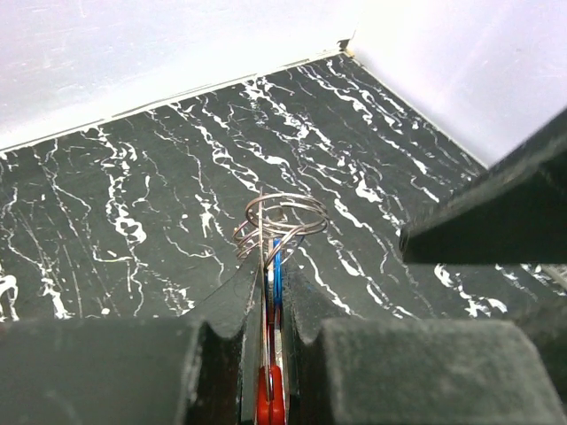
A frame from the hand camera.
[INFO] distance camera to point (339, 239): 45 centimeters
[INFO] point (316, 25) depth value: 66 centimeters
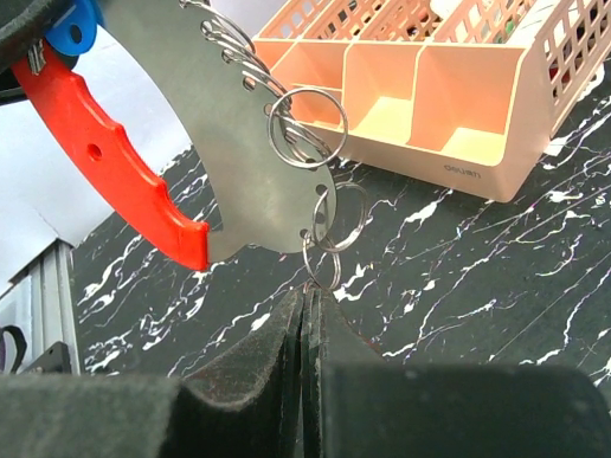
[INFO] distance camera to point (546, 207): 32 centimeters
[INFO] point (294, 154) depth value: 14 centimeters
